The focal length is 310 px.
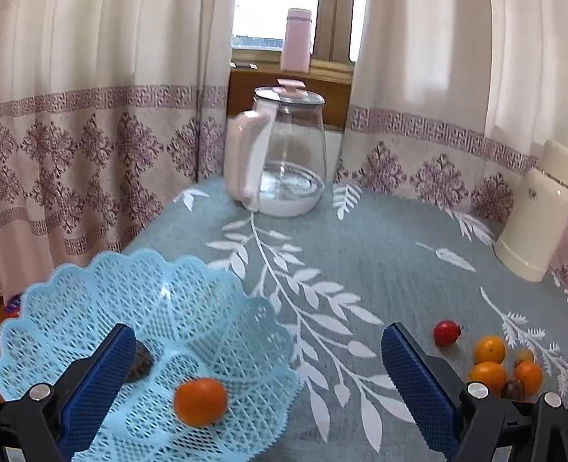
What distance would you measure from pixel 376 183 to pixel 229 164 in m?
0.39

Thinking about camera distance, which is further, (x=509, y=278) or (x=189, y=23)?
(x=189, y=23)

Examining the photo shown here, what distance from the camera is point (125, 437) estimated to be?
157 mm

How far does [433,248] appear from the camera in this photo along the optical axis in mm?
461

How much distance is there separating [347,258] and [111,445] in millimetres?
345

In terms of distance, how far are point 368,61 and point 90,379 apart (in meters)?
0.63

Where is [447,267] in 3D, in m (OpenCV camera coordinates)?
(0.250, 0.054, 0.419)

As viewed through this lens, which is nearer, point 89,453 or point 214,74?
point 89,453

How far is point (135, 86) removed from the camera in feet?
1.91

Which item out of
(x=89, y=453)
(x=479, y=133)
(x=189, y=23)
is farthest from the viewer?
(x=479, y=133)

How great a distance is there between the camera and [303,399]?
8.83 inches

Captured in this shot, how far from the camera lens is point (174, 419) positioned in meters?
0.18

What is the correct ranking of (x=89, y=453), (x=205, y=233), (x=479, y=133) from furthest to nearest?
(x=479, y=133)
(x=205, y=233)
(x=89, y=453)

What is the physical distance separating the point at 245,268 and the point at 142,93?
500mm

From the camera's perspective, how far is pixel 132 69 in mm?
573

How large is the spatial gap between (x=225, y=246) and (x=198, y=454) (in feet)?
0.87

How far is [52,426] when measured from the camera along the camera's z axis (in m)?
0.05

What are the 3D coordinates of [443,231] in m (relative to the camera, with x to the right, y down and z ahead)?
(0.299, -0.001, 0.522)

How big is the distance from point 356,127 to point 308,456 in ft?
1.87

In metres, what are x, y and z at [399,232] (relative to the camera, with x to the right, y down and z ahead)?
(0.194, 0.002, 0.489)

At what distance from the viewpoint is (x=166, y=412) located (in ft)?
0.61

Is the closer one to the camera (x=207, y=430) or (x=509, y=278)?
(x=207, y=430)

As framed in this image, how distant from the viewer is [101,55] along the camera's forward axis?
1.713 feet
